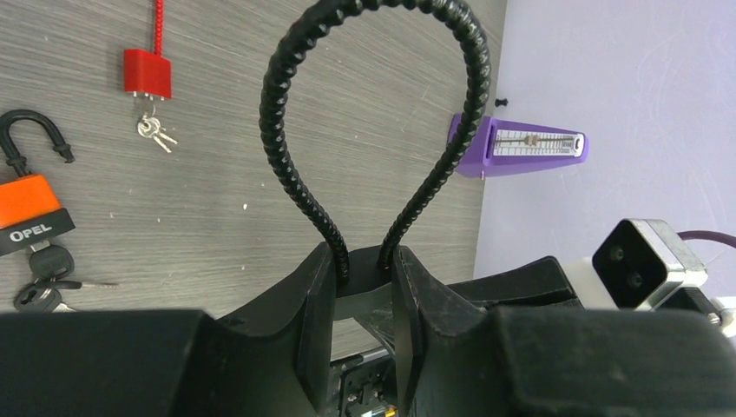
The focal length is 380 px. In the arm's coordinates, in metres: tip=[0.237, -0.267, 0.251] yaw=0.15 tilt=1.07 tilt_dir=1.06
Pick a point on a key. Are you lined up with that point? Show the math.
Key: at (152, 130)
Spot straight below the gripper: (360, 255)
Error right in the image ≈ 0.007 m (as if seen from straight overhead; perspective puts the point's pixel left of the landing spot)
Error up in the image ≈ 0.065 m
Image right, in the arm's axes = (cos(yaw), sin(yaw)) = (cos(0.15), sin(0.15)) = (0.989, 0.149)
Image up, in the arm's axes = (-sin(yaw), cos(yaw)) = (-0.149, 0.989)
Move = error right · image right + error up · image up = 0.007 · (0.989, 0.149) + 0.065 · (-0.149, 0.989) = (-0.003, 0.065) m
Goal = tip + move = (0.237, -0.267) + (-0.003, 0.065) = (0.234, -0.202) m
Distance to move = √((-0.003)² + 0.065²) = 0.065 m
Lined up (within 0.02 m)? 0.065 ≥ 0.02, so no
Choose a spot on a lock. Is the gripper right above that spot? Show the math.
Lock: at (34, 216)
Spot straight below the gripper: (360, 255)
Error right in the image ≈ -0.073 m
Error up in the image ≈ 0.003 m
Image right, in the arm's axes = (cos(yaw), sin(yaw)) = (cos(0.15), sin(0.15)) = (0.989, 0.149)
Image up, in the arm's axes = (-sin(yaw), cos(yaw)) = (-0.149, 0.989)
Move = error right · image right + error up · image up = -0.073 · (0.989, 0.149) + 0.003 · (-0.149, 0.989) = (-0.073, -0.008) m
Goal = tip + move = (0.237, -0.267) + (-0.073, -0.008) = (0.164, -0.275) m
Distance to move = √((-0.073)² + (-0.008)²) = 0.073 m
Lined up (within 0.02 m)? 0.073 ≥ 0.02, so no
